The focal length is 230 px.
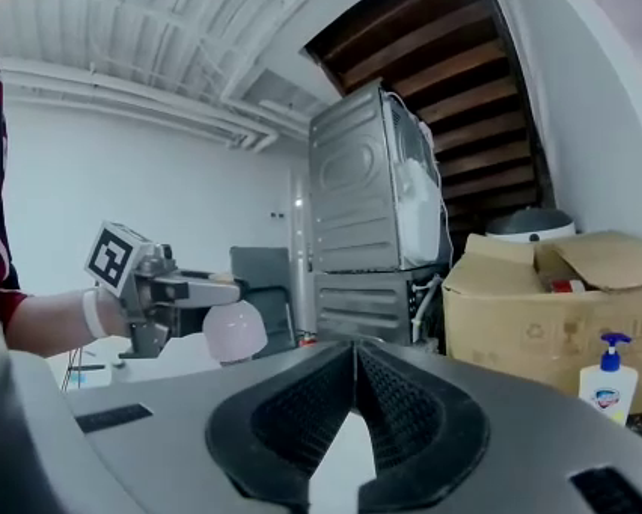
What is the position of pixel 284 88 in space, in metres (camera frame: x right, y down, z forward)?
(-0.395, -1.503, 1.750)

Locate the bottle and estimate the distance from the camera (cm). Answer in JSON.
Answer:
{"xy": [234, 330], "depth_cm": 25.4}

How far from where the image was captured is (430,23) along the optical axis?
0.866 m

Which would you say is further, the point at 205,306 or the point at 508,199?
the point at 508,199

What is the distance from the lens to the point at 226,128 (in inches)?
76.55

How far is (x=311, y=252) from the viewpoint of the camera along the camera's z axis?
8.803 feet

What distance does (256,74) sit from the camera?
142.4 cm

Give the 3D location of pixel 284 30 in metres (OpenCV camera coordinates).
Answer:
(-0.299, -1.355, 1.013)

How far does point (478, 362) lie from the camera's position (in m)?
0.369

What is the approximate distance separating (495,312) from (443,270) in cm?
65.1

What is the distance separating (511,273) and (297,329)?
228.9 centimetres

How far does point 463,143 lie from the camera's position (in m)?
1.390

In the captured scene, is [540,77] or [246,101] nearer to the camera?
[540,77]

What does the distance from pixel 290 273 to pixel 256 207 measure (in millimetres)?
794

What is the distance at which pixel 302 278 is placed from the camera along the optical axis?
2.697 meters

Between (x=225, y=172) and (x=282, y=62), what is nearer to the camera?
(x=282, y=62)

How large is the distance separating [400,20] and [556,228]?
1523 millimetres

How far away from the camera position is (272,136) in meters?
2.105
